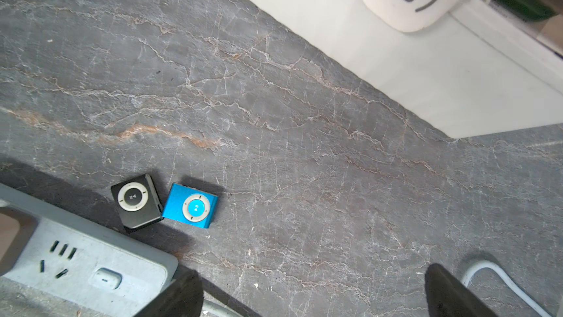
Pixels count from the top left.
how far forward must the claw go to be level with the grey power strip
0.053 m

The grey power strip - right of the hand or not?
No

